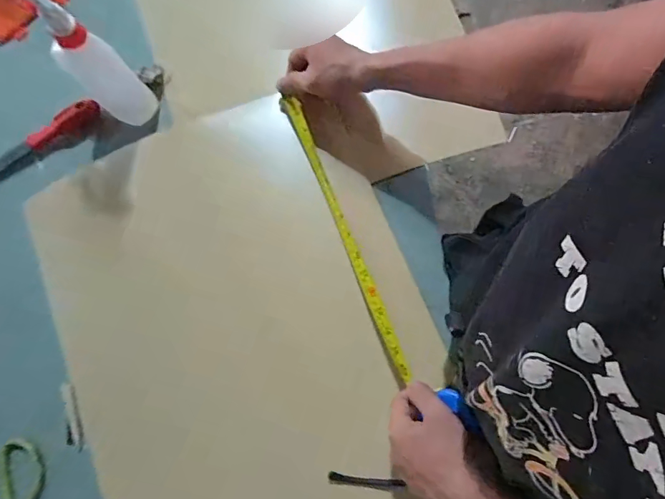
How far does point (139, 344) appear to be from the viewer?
584 mm

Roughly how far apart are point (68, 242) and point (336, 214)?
1.196 feet

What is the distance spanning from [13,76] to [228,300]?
1.607ft

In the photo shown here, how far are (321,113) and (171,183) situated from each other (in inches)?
9.51

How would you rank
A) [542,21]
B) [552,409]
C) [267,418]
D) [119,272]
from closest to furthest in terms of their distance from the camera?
[552,409] < [542,21] < [267,418] < [119,272]

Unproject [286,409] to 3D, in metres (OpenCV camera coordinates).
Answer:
(-0.058, 0.210, 0.582)

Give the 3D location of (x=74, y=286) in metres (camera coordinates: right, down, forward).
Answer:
(-0.331, 0.048, 0.598)

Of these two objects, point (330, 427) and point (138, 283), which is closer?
point (330, 427)

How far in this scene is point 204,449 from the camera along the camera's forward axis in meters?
0.536

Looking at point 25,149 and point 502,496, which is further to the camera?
point 25,149

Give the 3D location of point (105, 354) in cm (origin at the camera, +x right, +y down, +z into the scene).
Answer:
(-27.3, 12.7, 56.1)

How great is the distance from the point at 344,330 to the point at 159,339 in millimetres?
252

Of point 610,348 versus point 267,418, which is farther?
point 267,418

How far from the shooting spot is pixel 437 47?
17.37 inches

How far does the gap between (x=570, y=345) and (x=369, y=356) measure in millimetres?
432

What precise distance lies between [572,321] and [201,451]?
1.521 feet

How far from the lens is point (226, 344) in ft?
2.036

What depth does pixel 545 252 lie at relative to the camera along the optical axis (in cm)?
27.5

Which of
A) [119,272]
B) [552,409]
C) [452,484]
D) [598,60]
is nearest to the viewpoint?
[552,409]

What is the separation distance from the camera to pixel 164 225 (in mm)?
660

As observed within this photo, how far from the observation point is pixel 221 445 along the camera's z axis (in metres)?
0.542

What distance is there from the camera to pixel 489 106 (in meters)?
0.448

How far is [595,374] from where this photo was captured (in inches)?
8.65
